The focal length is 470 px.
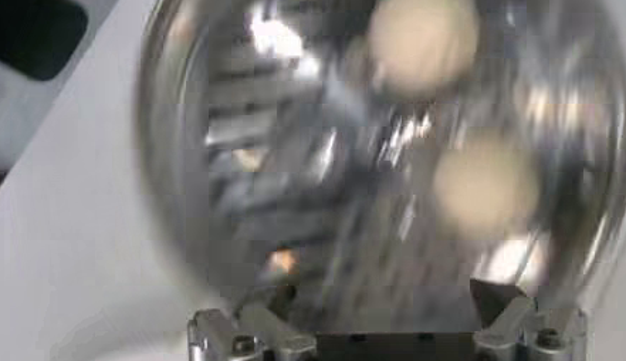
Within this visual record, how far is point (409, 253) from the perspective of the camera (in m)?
0.33

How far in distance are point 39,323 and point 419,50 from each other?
41.5cm

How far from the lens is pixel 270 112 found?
1.069 feet

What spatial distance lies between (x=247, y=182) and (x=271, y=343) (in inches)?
7.10

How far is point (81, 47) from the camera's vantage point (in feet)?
3.16

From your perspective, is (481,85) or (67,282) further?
(67,282)

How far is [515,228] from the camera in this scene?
30.5 cm

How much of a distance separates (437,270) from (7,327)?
1.289ft

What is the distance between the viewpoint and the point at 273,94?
326 mm

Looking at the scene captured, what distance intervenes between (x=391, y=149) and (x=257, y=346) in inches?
8.05

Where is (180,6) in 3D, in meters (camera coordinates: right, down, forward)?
(-0.070, -0.094, 0.266)

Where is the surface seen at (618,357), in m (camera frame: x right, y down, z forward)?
(0.341, 0.198, 0.482)

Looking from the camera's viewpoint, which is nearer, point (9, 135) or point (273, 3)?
point (273, 3)

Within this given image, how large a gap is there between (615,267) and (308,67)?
0.42m

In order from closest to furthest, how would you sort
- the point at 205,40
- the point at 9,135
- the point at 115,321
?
1. the point at 205,40
2. the point at 115,321
3. the point at 9,135

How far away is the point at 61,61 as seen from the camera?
94.6cm

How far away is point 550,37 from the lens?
303mm

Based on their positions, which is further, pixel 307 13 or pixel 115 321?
pixel 115 321

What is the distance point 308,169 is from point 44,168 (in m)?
0.28

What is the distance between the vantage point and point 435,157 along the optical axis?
32.6 centimetres

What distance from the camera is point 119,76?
0.48 m

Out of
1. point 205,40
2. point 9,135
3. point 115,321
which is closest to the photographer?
point 205,40

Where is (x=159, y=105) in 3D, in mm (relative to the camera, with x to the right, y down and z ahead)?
(-82, -40, 269)
